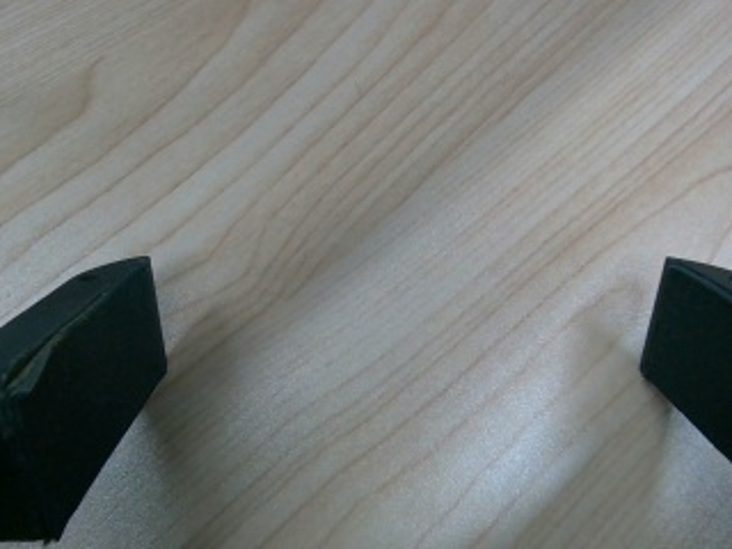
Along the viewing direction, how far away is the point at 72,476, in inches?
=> approximately 2.4 inches
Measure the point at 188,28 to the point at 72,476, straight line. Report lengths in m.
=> approximately 0.117 meters
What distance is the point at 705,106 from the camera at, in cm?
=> approximately 12.2 centimeters
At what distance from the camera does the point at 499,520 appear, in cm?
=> approximately 8.4 centimeters
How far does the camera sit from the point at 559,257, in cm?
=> approximately 10.5 centimeters
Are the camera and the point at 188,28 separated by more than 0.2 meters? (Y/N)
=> N
